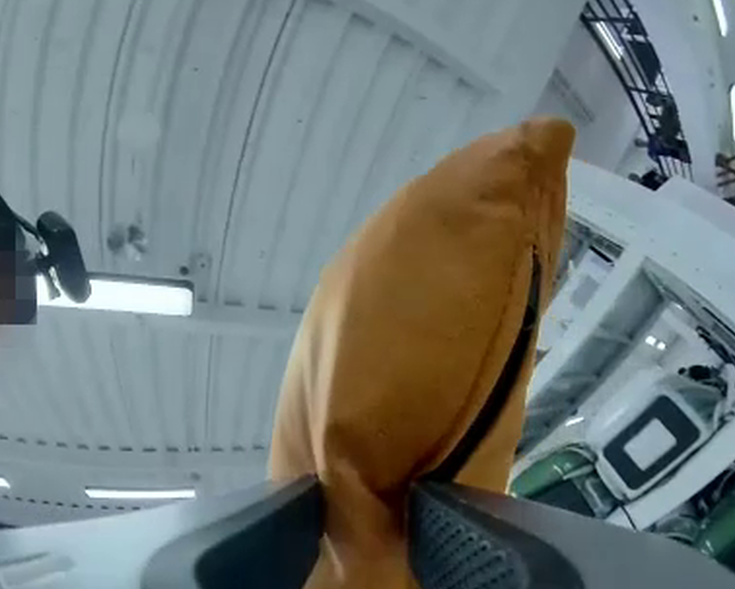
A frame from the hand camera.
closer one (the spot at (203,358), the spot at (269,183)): the spot at (269,183)
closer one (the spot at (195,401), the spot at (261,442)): the spot at (195,401)
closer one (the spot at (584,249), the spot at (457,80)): the spot at (584,249)
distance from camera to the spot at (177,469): 2.5 metres
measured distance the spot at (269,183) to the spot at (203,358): 1.4 metres
